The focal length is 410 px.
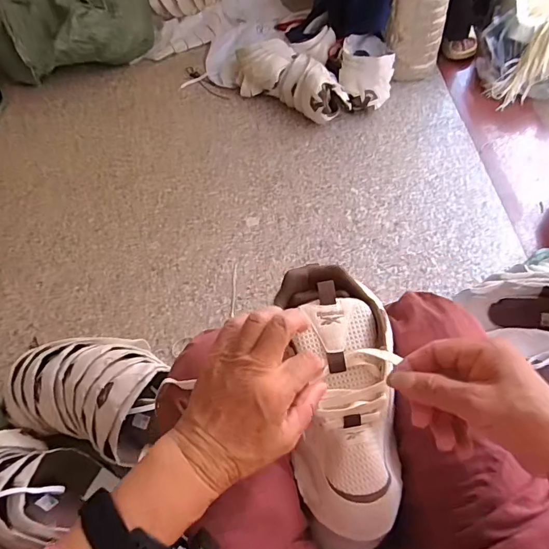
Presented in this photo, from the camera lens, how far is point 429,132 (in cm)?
119.3

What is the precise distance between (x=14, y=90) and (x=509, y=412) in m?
1.672

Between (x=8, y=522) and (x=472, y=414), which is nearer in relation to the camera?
(x=472, y=414)

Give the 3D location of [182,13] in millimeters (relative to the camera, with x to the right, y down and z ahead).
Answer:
(-342, -967, 1525)

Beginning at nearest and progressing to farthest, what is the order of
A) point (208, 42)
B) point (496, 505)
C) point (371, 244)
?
point (496, 505) < point (371, 244) < point (208, 42)

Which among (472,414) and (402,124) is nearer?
(472,414)

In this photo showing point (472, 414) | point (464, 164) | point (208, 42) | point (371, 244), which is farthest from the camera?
point (208, 42)

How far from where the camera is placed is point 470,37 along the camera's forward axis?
1.338 meters

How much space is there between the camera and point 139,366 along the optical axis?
0.696 m

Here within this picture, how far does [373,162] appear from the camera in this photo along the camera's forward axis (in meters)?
1.134

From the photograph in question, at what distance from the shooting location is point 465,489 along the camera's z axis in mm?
337

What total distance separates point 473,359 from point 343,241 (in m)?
0.721

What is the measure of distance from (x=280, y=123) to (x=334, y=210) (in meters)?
0.388

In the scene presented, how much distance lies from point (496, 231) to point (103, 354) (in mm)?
914

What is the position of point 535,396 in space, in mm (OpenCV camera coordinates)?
(165, 77, 260)

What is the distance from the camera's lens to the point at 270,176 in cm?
112.8

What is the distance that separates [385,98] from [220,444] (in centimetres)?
118.0

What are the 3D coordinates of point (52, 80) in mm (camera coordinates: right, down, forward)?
(-761, -664, 1408)

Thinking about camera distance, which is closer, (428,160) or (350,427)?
(350,427)

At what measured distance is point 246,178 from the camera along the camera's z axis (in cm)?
112.4

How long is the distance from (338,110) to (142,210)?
0.611 m

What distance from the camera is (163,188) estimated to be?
113.0cm

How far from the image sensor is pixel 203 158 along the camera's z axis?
46.24 inches
